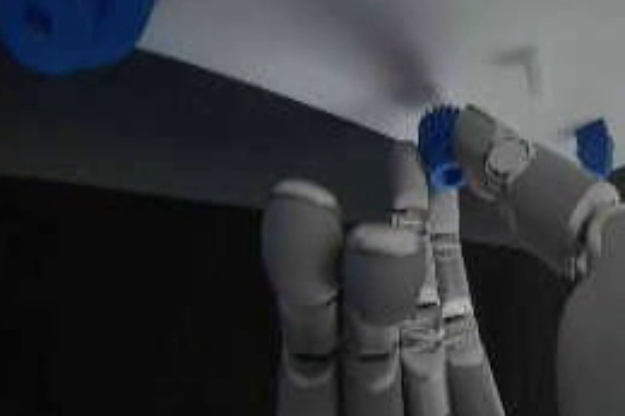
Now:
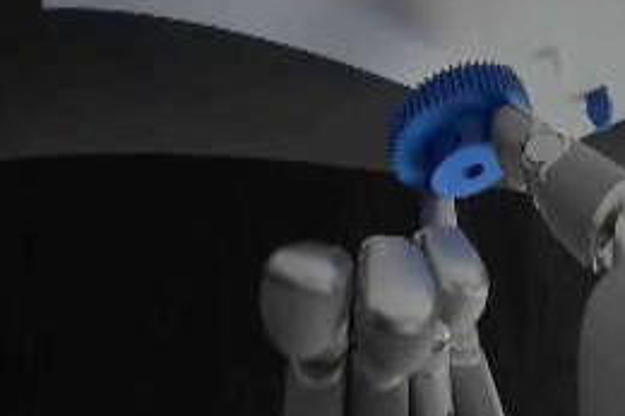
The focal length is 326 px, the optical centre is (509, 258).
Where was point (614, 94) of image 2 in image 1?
[614, 134]
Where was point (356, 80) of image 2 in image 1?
[244, 96]
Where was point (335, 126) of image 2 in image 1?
[240, 159]
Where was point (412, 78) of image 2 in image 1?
[313, 92]
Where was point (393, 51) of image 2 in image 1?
[271, 48]
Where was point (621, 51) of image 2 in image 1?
out of view
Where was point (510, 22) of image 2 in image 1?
out of view
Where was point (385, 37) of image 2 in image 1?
[253, 23]
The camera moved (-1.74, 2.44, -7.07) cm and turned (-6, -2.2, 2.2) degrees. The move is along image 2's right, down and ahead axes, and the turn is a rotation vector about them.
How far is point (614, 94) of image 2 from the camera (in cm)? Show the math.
Match in image 1: (614, 134)
Lens distortion: too large to triangulate
Depth by eye ≈ 24.7 cm
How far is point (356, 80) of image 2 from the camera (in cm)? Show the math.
Match in image 1: (244, 96)
Lens distortion: too large to triangulate
Depth by eye ≈ 17.1 cm
